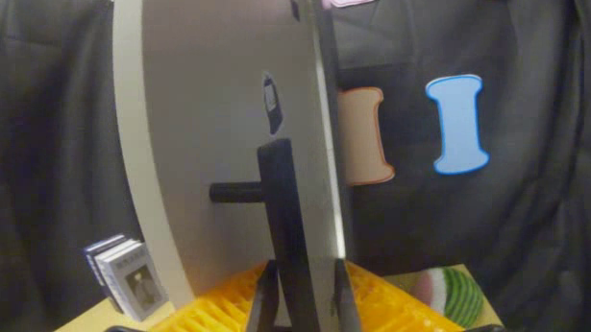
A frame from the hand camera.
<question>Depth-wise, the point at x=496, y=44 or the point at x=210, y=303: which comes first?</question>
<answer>The point at x=210, y=303.</answer>
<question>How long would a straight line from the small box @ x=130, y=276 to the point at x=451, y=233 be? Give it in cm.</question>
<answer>Approx. 95 cm.</answer>
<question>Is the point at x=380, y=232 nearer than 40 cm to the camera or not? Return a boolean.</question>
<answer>False</answer>
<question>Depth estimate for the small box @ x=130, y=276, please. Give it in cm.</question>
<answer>Approx. 74 cm.</answer>
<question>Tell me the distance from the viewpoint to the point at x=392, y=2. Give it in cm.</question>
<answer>Approx. 75 cm.</answer>
